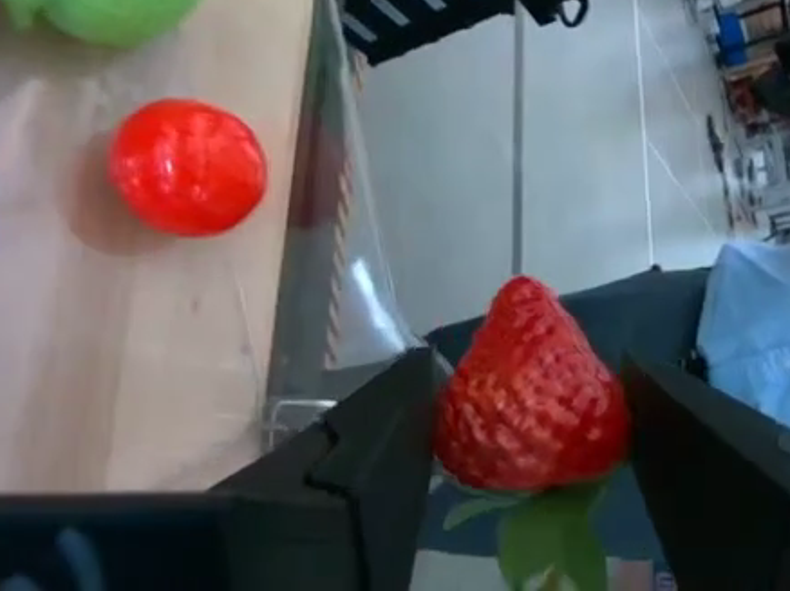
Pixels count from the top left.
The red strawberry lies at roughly 4 inches from the camera.
